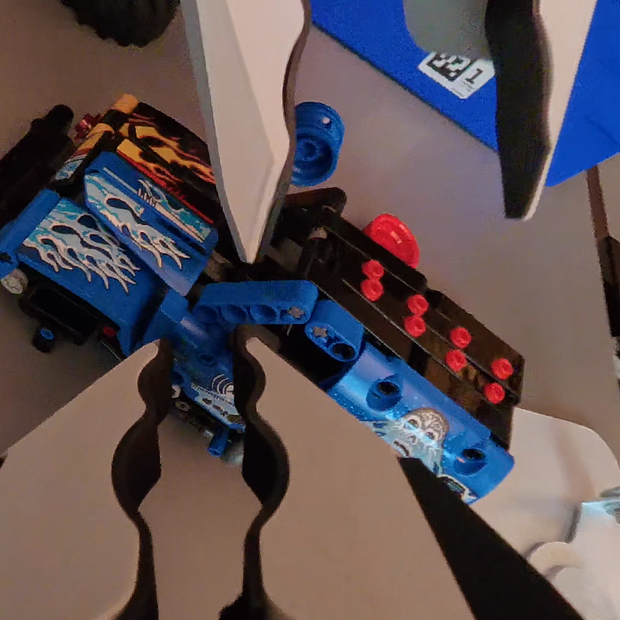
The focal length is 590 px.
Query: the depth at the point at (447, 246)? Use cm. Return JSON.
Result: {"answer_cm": 36.8}
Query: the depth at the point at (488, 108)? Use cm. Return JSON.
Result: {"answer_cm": 42.2}
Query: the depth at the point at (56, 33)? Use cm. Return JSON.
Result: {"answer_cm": 24.7}
